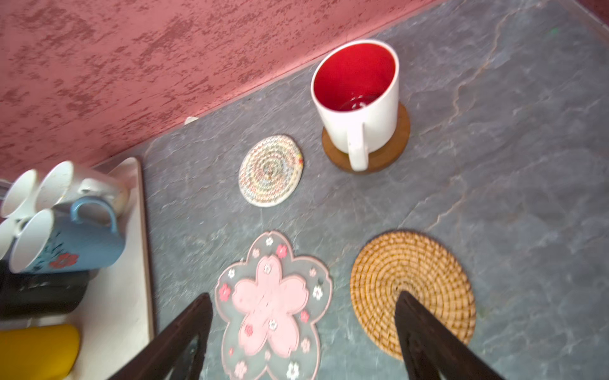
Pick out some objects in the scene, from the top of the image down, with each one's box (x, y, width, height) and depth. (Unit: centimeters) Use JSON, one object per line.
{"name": "white mug", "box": [311, 40, 88, 131], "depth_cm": 26.0}
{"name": "brown wooden coaster", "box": [322, 103, 88, 71], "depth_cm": 25.3}
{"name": "round woven coaster", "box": [239, 135, 64, 72], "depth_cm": 31.1}
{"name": "white tray", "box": [30, 157, 124, 223], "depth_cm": 32.7}
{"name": "white mug", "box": [35, 161, 94, 59], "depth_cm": 34.3}
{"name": "round woven trivet", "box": [350, 231, 126, 128], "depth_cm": 21.7}
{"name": "pink flower trivet", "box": [215, 231, 117, 149], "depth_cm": 25.0}

